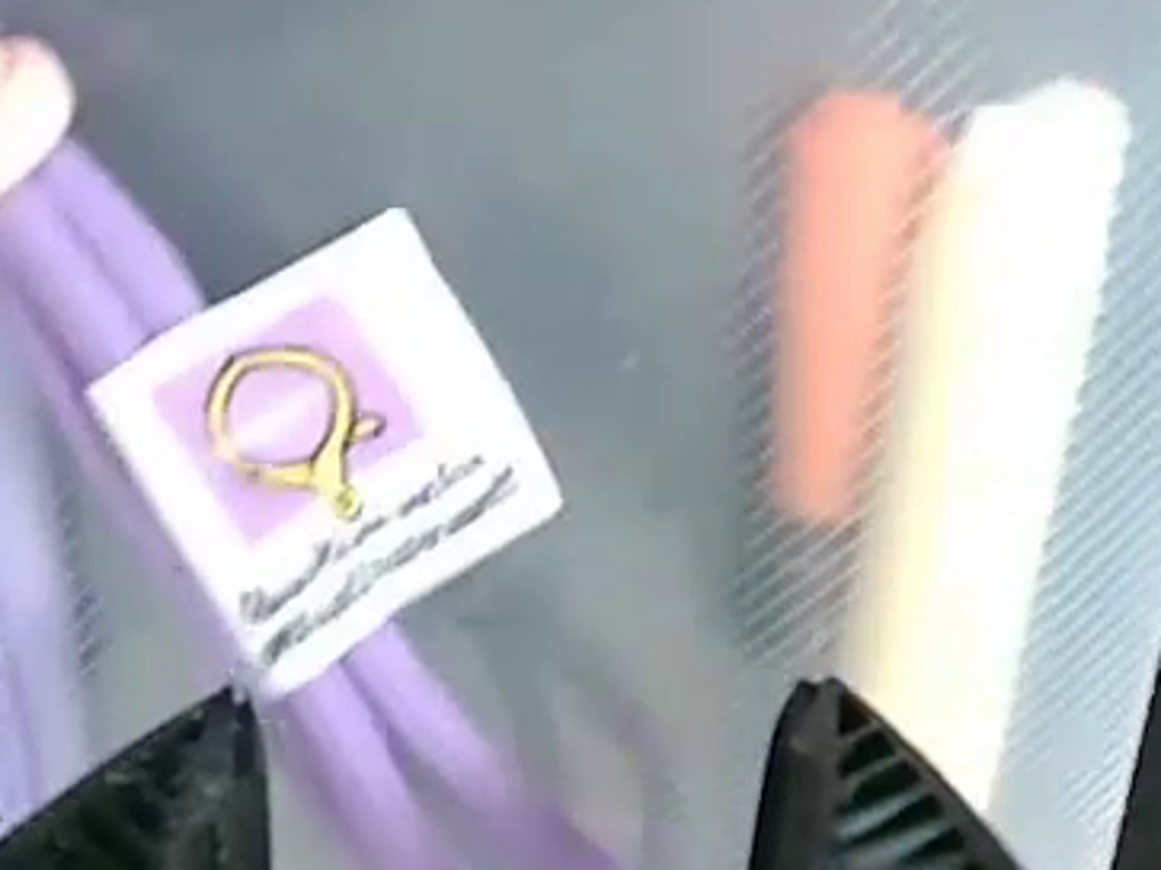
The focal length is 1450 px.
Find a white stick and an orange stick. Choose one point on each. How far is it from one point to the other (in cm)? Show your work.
White stick: at (1012, 407), depth ≈ 16.3 cm
Orange stick: at (845, 299), depth ≈ 15.8 cm
Gap across the image ≈ 2.3 cm
Depth gap = 16.3 − 15.8 = 0.5 cm
Straight-line distance = √(gap across the image² + depth gap²) = √(2.3² + 0.5²) = 2.4 cm
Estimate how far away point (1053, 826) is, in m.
0.187
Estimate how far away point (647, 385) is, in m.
0.161
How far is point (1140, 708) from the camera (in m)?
0.179
